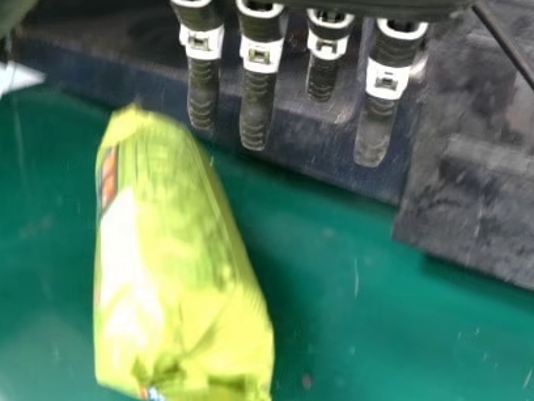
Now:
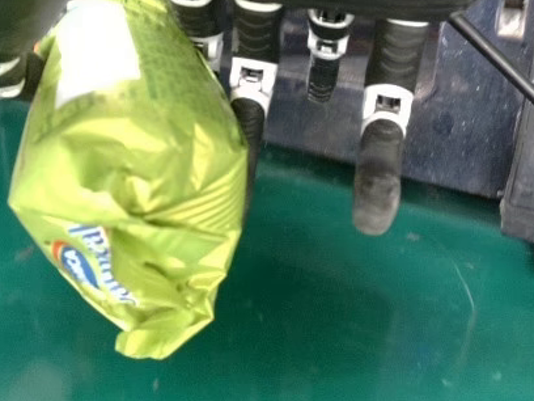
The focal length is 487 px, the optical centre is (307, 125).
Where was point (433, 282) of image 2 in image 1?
[330, 273]
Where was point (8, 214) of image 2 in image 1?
[18, 199]
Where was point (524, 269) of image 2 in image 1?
[410, 269]
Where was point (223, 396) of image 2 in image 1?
hidden
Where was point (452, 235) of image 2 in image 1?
[361, 235]
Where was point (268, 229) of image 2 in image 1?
hidden
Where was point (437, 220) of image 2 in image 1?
[353, 222]
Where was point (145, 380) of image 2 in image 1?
hidden
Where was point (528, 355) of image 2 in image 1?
[384, 338]
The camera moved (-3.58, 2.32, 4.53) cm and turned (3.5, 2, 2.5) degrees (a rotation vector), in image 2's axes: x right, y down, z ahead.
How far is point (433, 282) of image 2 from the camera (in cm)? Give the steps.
Match in image 1: (330, 273)
Lens distortion: too large to triangulate
Depth ≈ 15.4 cm
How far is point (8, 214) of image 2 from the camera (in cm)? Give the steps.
Match in image 1: (18, 199)
Lens distortion: too large to triangulate
Depth ≈ 17.1 cm
